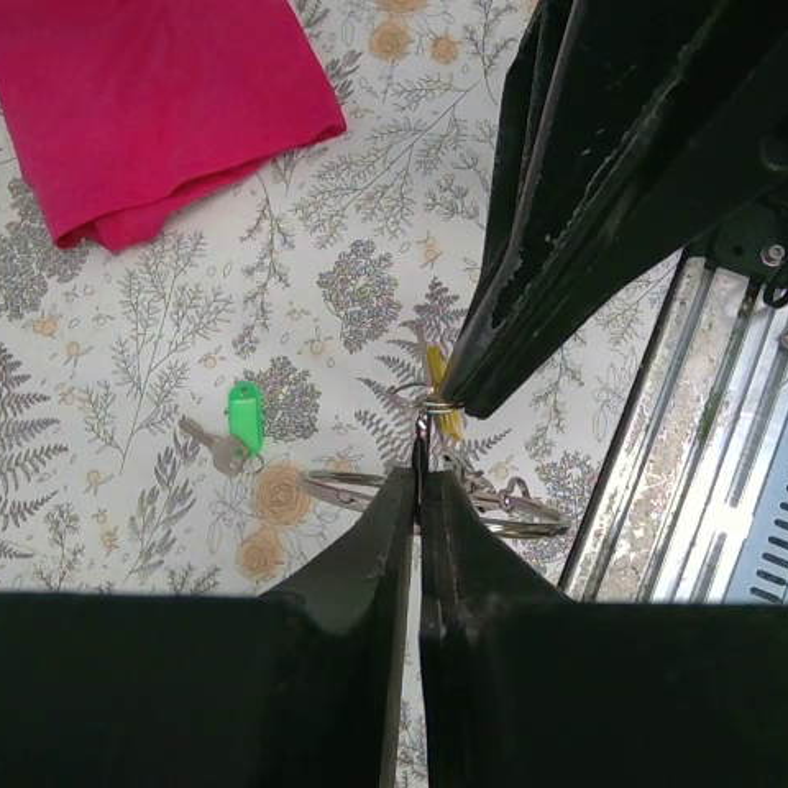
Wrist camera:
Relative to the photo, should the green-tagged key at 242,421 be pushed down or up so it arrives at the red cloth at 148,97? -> up
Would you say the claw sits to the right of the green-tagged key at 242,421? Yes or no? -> yes
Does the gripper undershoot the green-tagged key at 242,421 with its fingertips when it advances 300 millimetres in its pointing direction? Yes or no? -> no
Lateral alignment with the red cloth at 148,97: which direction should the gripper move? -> left
